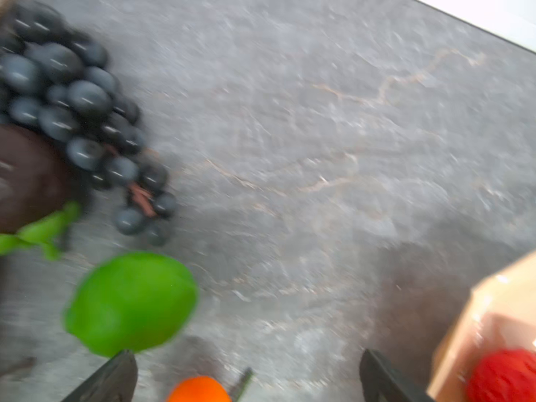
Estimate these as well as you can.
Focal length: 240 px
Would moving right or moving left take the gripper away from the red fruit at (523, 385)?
Left.
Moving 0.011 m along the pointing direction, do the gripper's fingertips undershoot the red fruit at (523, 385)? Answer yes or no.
Yes.
